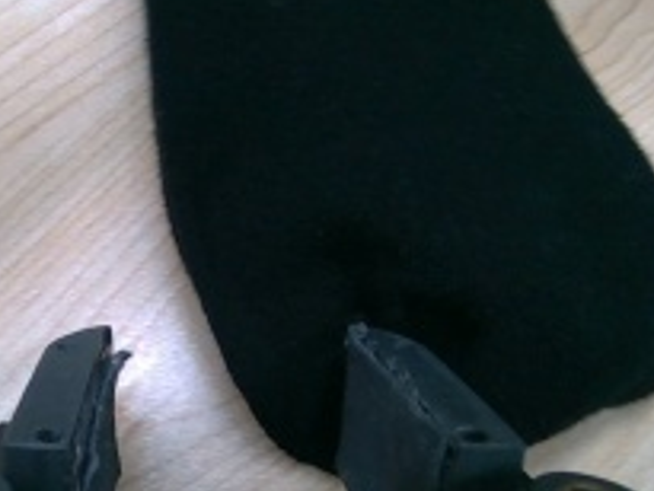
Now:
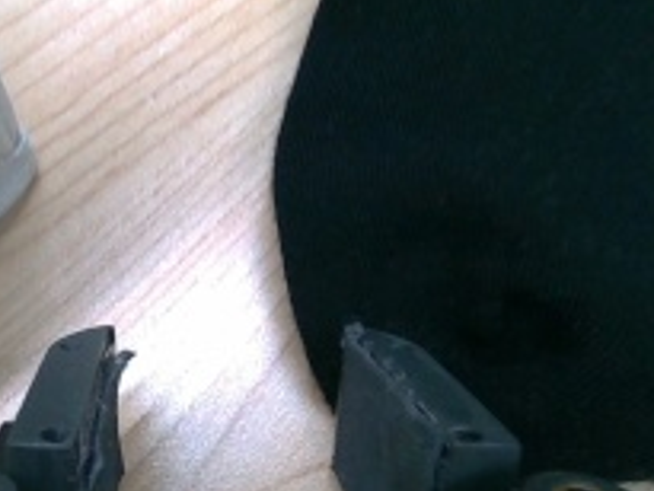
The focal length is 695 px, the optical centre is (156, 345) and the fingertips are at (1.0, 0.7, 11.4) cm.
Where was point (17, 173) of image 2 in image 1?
out of view
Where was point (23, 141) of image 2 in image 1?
out of view
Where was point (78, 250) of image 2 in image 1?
out of view
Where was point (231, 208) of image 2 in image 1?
[49, 230]
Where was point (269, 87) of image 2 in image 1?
[94, 109]
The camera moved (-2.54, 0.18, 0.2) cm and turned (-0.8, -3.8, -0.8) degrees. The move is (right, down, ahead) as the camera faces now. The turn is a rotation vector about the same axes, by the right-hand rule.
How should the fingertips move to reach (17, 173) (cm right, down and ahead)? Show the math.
Match in image 1: out of view, so can't triangulate
Depth by eye ≈ 12.8 cm
Right of the camera = (x - centre x) * depth / focal length = (17 - 156) * 12.8 / 695 = -2.6 cm
Down from the camera = (y - centre y) * depth / focal length = (173 - 345) * 12.8 / 695 = -3.2 cm
From the fingertips = (right, down, depth) - fingertips = (-2.6, -3.2, 12.8) - (1.0, 0.7, 11.4) = (-3.6, -3.9, 1.4) cm
Would the fingertips close on that exact spot? no
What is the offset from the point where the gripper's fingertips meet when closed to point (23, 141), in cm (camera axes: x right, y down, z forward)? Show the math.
Match in image 1: out of view, so can't triangulate
Depth by eye ≈ 12.8 cm
Right of the camera = (x - centre x) * depth / focal length = (23 - 156) * 12.8 / 695 = -2.4 cm
Down from the camera = (y - centre y) * depth / focal length = (141 - 345) * 12.8 / 695 = -3.8 cm
From the fingertips = (right, down, depth) - fingertips = (-2.4, -3.8, 12.8) - (1.0, 0.7, 11.4) = (-3.4, -4.5, 1.4) cm
Would the fingertips close on that exact spot? no
